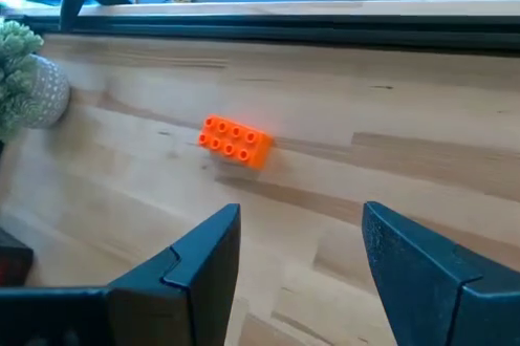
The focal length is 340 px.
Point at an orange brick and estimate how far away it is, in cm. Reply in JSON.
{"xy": [235, 141], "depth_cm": 30.0}
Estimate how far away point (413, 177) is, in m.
0.248
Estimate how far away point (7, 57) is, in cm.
36.9
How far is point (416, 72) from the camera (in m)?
0.262
